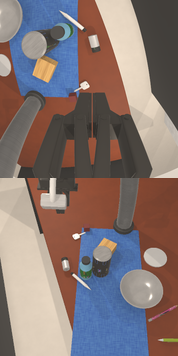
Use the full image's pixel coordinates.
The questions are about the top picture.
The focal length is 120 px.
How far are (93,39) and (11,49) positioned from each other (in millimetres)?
291

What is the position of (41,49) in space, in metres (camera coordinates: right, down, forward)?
(-0.103, -0.086, 0.236)

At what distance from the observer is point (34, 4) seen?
0.28 meters

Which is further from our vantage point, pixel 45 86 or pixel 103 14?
pixel 103 14

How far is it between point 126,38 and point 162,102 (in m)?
0.62

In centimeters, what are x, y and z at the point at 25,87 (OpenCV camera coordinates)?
(-25.2, -0.8, 42.6)

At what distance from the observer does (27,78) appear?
0.41m

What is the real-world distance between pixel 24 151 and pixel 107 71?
798 millimetres

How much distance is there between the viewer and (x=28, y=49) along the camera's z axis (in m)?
0.24

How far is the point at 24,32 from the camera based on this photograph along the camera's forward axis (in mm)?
323

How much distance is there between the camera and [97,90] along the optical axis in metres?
0.43

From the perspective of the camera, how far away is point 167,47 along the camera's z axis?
1.811 ft

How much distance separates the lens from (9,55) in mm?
364

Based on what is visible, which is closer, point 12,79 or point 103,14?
point 12,79

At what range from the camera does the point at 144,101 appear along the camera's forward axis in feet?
3.98

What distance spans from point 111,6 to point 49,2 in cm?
69.6
